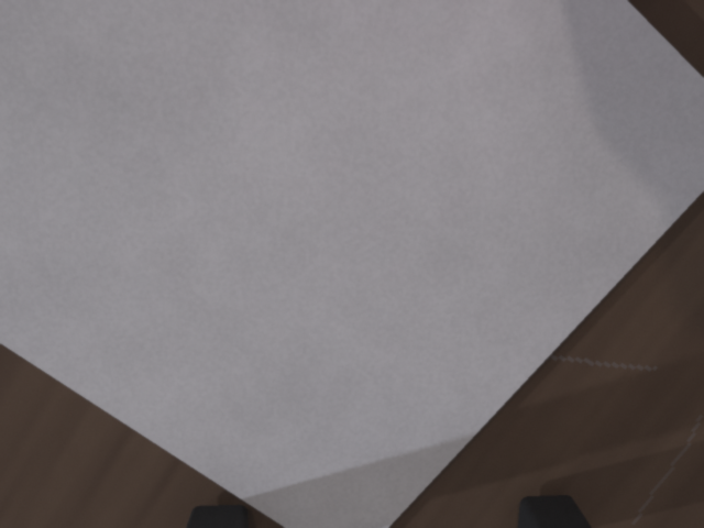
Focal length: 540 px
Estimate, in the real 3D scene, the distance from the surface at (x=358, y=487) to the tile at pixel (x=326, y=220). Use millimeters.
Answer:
50 millimeters
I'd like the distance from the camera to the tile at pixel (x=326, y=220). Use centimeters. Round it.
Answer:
9 centimeters
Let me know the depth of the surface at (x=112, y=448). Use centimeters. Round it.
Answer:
10 centimeters
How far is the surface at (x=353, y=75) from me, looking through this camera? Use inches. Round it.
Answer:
3 inches
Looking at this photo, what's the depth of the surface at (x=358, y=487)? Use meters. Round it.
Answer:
0.10 meters
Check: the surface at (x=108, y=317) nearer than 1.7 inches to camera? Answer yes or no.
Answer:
no
